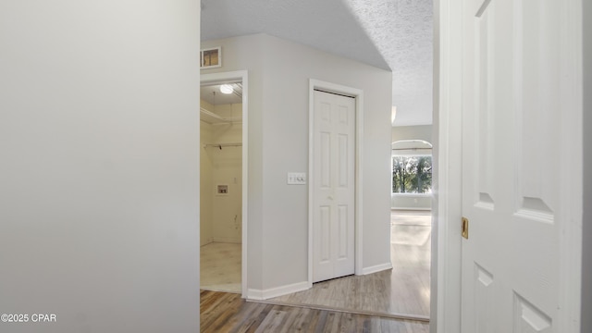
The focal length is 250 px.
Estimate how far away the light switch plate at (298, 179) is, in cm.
259.6
